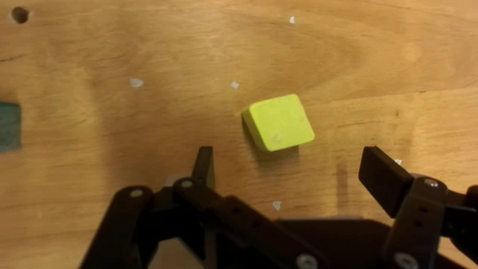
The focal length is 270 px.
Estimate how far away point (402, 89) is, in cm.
22.8
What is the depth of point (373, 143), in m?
0.23
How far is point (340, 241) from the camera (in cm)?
8.6
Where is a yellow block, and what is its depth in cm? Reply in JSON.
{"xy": [281, 123], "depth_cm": 18.9}
